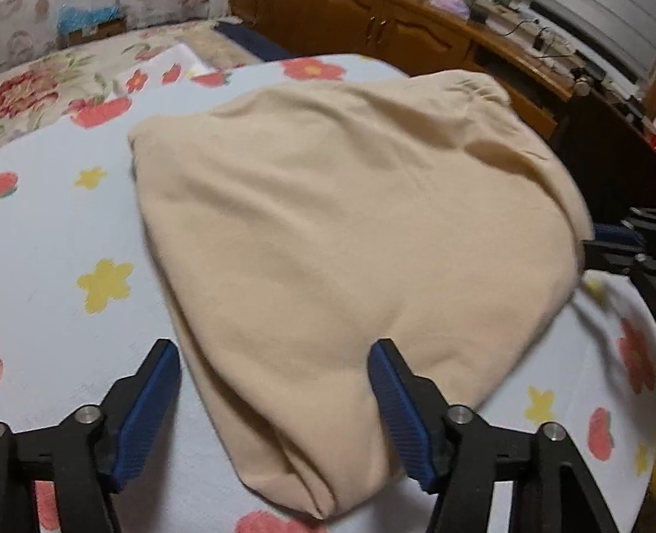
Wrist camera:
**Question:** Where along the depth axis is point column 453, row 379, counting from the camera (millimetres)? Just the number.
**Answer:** 115

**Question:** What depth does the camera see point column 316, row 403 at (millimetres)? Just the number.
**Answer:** 100

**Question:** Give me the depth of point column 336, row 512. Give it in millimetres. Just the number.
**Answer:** 91

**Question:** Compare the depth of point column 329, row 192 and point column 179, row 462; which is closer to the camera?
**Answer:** point column 179, row 462

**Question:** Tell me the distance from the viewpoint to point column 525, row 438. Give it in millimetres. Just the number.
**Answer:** 72

